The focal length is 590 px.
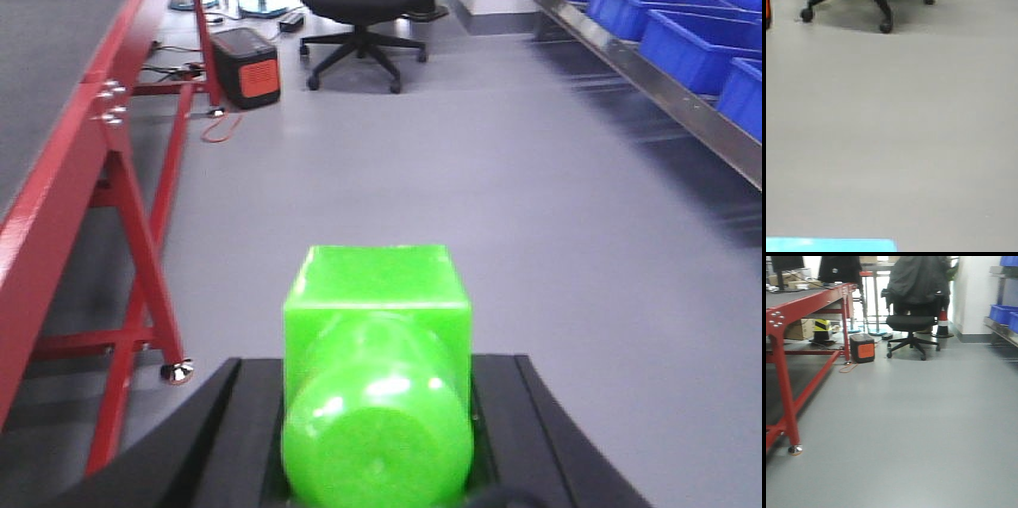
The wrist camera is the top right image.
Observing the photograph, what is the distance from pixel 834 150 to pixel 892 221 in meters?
0.36

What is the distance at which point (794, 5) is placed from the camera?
282.3 centimetres

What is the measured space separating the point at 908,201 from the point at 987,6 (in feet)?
4.62

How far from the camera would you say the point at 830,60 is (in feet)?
7.89

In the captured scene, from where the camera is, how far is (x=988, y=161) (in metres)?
1.93

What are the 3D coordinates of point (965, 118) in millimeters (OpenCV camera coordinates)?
(252, -26, 2121)

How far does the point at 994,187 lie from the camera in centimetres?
183.2

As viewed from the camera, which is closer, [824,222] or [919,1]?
[824,222]

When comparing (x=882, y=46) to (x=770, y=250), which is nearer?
(x=770, y=250)

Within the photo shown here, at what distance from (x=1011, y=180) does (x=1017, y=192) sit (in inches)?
2.15

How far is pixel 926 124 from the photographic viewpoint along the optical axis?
2082 millimetres

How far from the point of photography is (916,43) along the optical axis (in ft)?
8.38

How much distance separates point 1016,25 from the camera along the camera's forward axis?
8.921 ft

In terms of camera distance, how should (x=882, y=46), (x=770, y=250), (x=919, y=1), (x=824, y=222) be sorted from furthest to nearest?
(x=919, y=1) → (x=882, y=46) → (x=824, y=222) → (x=770, y=250)

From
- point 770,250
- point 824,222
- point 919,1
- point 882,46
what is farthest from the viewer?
point 919,1

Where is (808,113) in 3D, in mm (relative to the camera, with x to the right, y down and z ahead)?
(-297, -46, 2100)

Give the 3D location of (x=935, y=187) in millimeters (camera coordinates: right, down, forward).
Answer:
(130, 187, 1814)

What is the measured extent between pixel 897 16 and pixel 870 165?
1.08 m

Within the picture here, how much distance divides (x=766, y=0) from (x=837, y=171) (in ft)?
3.38

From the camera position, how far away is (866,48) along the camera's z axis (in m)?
2.50

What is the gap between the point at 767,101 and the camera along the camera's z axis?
2.15m

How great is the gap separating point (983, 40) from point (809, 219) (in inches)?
50.07

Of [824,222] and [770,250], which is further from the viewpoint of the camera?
[824,222]
